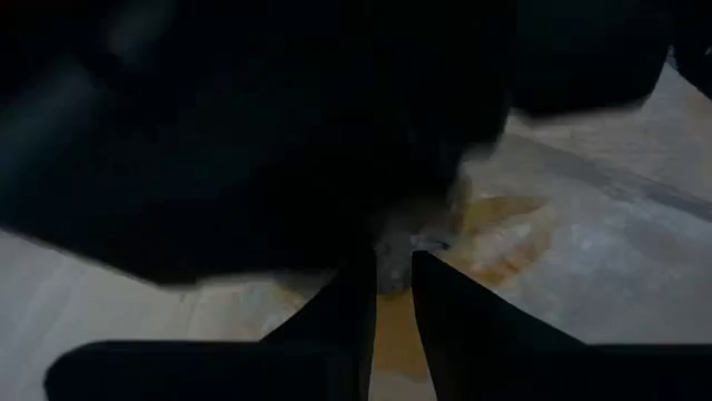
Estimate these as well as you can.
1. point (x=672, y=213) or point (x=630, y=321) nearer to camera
point (x=630, y=321)
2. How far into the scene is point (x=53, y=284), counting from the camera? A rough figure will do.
0.32 m
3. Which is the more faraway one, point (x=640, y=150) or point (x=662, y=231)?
point (x=640, y=150)
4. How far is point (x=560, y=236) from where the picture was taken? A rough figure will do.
0.22 m
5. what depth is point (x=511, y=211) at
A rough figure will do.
0.24 m
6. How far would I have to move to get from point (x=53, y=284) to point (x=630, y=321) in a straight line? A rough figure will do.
0.44 m
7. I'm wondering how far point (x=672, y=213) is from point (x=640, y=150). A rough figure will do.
0.06 m
